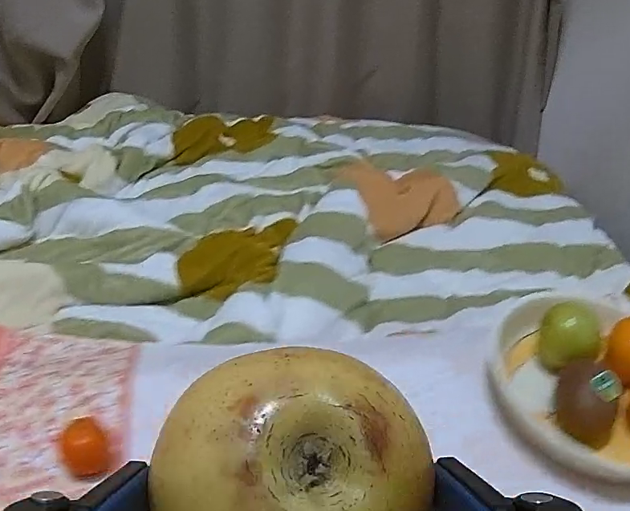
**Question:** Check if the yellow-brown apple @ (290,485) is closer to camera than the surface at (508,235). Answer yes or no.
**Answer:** Yes

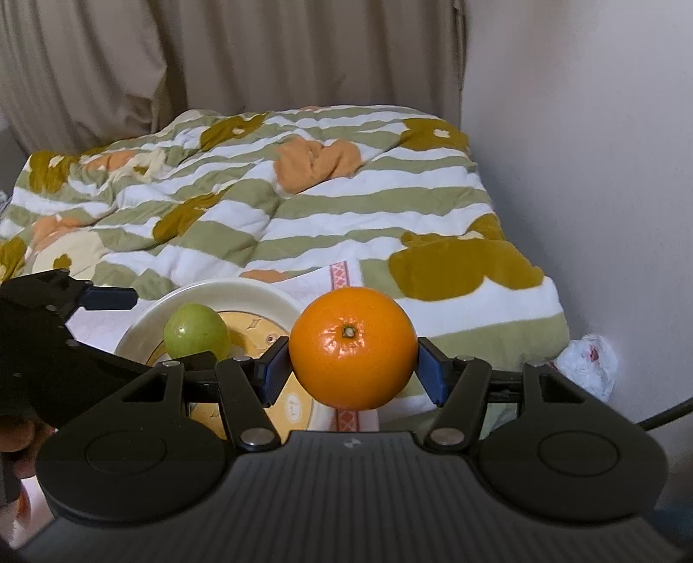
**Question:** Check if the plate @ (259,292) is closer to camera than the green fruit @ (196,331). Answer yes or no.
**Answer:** No

